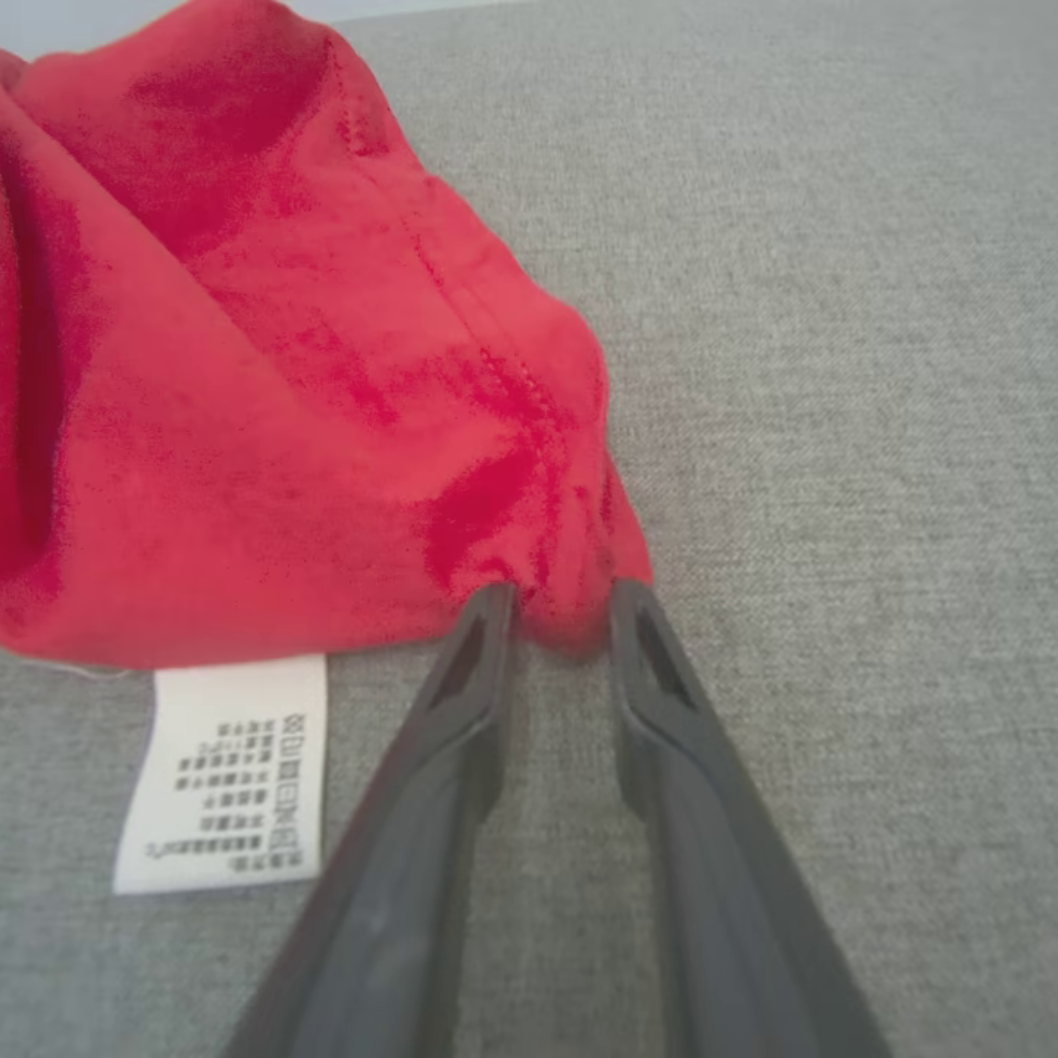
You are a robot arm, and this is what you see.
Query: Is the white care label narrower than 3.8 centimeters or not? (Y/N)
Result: Y.
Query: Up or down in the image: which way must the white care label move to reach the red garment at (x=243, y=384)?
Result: up
